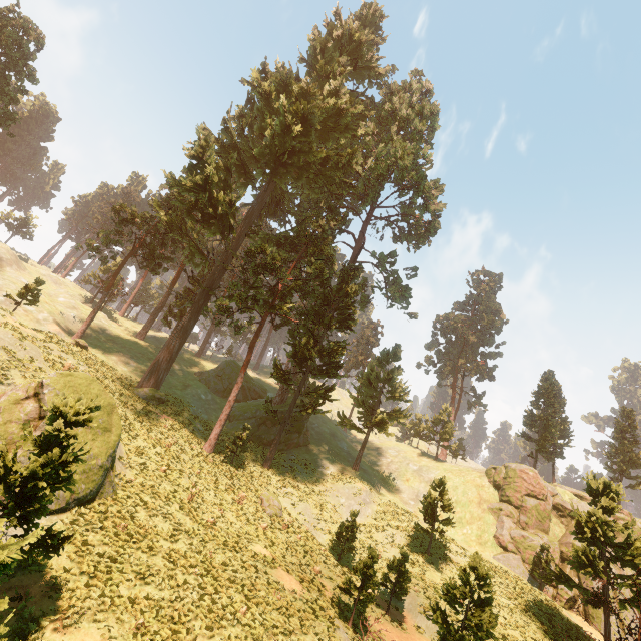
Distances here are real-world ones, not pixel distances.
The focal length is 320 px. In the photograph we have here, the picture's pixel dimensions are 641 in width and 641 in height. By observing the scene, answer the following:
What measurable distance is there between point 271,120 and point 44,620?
40184 millimetres

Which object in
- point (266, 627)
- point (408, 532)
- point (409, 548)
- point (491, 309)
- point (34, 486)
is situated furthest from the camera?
point (491, 309)

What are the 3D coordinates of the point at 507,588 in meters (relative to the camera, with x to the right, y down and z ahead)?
(14.81, 21.24, 25.41)

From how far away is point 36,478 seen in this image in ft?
29.3

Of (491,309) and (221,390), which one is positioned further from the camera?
(491,309)

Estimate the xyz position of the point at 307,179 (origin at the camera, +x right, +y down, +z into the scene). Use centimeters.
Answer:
(-161, -1810, 4122)

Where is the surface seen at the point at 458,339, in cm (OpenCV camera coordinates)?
(2927, 394, 6812)

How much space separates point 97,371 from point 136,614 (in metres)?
22.6

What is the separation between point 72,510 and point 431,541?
26333 millimetres

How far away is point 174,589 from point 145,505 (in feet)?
15.5

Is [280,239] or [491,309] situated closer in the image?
[280,239]

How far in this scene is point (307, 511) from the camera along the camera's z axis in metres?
26.9

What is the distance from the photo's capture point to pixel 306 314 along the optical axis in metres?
33.5

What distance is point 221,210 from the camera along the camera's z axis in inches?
1249

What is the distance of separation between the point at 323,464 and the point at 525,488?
23.1 metres

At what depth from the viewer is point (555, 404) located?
46.4m

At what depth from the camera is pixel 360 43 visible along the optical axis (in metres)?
44.0

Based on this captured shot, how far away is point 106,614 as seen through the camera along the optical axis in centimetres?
1052

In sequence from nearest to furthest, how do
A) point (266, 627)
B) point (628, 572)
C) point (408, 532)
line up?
point (266, 627) < point (408, 532) < point (628, 572)

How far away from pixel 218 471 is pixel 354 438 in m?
33.4

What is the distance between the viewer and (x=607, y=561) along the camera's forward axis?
22062mm

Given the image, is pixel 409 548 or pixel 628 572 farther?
pixel 628 572

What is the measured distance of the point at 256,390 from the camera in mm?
46844
